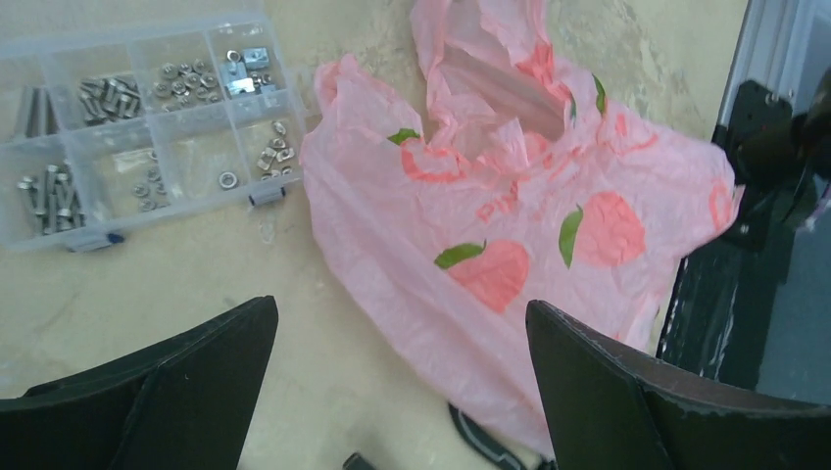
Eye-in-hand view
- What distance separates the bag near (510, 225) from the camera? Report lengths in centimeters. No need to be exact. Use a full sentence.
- From the viewpoint of this photo, the bag is 32 cm away.
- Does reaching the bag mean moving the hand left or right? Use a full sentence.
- From the hand's current position, the bag is to the right.
